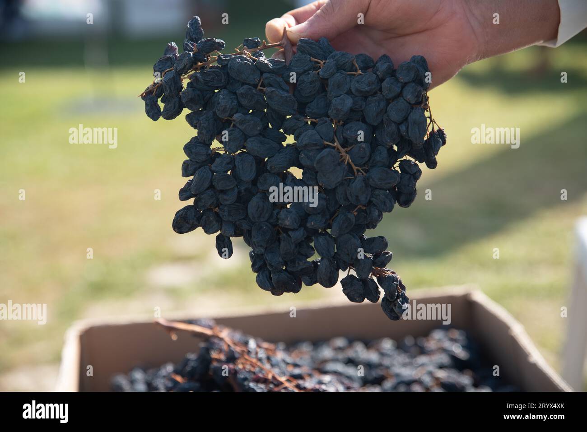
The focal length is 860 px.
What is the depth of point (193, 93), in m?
0.56
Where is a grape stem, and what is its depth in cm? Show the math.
Position in the image: (230, 344)
Edges: (157, 319), (295, 380)
Apparent size = sqrt((295 - 157)^2 + (380 - 319)^2) = 151 px
Real size ≈ 11.2 cm
Distance = focal length * real size / apparent size = 860 * 11.2 / 151 = 63.8 cm
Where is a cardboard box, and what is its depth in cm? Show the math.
Position in the image: (307, 325)
Edges: (64, 346), (525, 332)
Apparent size = sqrt((525 - 64)^2 + (346 - 332)^2) = 461 px
Real size ≈ 40.7 cm
Distance = focal length * real size / apparent size = 860 * 40.7 / 461 = 75.9 cm
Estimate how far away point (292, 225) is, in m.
0.55
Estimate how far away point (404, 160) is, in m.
0.57
